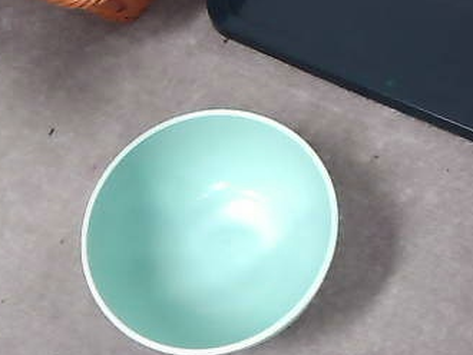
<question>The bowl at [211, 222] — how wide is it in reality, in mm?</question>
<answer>approximately 120 mm</answer>
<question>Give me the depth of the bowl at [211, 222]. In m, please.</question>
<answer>approximately 0.349 m</answer>
